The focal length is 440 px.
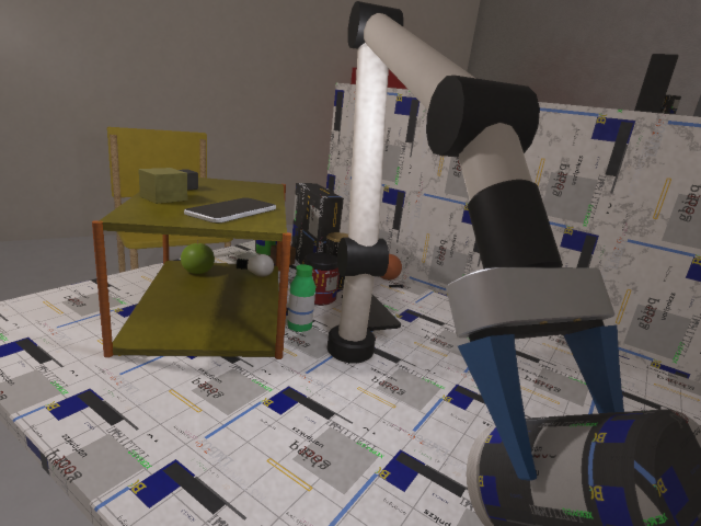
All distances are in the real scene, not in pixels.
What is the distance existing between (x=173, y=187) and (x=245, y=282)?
290 mm

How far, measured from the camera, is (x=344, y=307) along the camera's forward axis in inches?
28.88

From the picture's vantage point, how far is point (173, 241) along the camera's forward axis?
179.6cm

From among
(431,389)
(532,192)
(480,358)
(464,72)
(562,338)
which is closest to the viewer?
(480,358)

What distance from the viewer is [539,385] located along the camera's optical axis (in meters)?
0.75

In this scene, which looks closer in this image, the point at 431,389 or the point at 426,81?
the point at 426,81

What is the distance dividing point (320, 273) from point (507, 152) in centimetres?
61.0

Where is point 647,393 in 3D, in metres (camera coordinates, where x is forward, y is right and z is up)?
(0.758, 0.512, -0.225)

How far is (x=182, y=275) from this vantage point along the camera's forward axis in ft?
3.19

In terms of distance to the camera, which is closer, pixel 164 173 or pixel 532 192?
pixel 532 192

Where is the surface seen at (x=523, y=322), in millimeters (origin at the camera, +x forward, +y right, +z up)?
(280, 110, -38)

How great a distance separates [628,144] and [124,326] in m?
1.12

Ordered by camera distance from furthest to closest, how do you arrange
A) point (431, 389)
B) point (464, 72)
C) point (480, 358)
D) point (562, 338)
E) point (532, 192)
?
point (562, 338), point (431, 389), point (464, 72), point (532, 192), point (480, 358)

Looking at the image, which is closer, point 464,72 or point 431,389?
point 464,72

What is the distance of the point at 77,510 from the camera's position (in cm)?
113.8

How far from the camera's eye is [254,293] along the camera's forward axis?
3.049 ft

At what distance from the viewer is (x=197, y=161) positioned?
83.74 inches

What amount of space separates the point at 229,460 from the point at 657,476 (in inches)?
17.37

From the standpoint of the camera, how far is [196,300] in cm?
86.6

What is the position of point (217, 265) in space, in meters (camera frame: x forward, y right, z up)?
(1.048, -0.317, -0.007)

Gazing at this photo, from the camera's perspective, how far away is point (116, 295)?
876 millimetres

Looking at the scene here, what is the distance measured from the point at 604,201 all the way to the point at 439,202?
16.69 inches

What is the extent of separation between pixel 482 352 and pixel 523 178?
13.7cm
